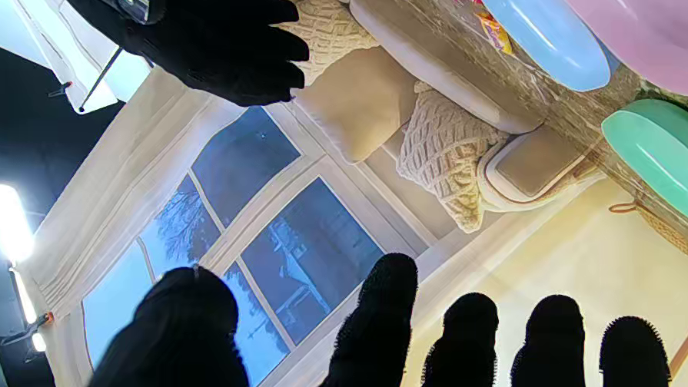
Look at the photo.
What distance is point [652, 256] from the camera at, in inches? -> 19 in, roughly.
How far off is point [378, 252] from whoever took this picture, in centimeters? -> I'd say 68 cm.
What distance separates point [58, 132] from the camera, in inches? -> Maybe 126 in.
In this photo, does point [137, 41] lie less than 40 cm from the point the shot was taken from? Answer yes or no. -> yes
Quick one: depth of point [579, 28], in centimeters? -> Close to 28 cm.
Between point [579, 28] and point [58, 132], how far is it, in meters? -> Straight line: 3.60 m.
